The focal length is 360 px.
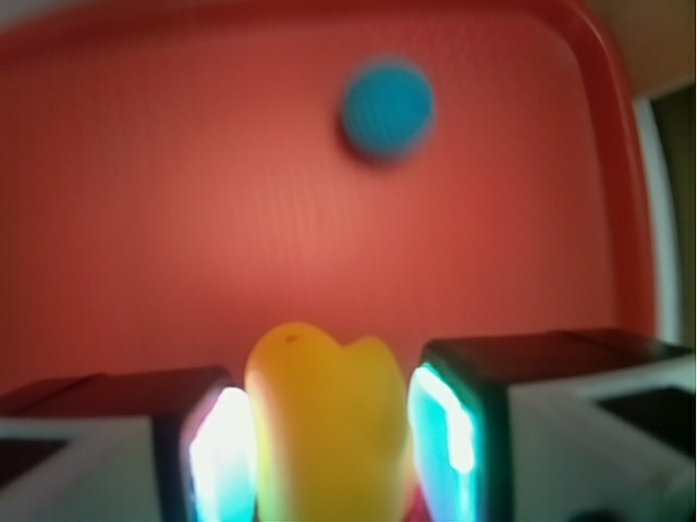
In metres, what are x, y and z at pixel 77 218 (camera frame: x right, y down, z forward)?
(-0.116, -0.022, 0.159)

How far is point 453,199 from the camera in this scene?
0.577 ft

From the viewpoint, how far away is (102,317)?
0.161 m

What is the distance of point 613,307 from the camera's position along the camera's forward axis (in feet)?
0.606

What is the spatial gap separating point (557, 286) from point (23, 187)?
268 millimetres

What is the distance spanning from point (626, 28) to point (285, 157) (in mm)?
182

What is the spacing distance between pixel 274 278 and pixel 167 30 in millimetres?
127

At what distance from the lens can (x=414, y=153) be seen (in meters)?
0.173

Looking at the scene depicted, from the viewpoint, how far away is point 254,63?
16.4 cm

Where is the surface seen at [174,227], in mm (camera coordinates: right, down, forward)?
(-72, -18, 163)

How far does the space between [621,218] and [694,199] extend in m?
0.053

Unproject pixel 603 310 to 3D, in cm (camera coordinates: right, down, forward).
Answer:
(14.9, 2.4, 18.7)

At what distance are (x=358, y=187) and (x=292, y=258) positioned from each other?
0.151ft

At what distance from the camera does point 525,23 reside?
17.7cm

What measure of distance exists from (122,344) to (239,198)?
87mm

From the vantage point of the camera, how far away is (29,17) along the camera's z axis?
0.147m

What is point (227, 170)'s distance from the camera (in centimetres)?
16.5

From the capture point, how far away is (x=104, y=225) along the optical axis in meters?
0.160
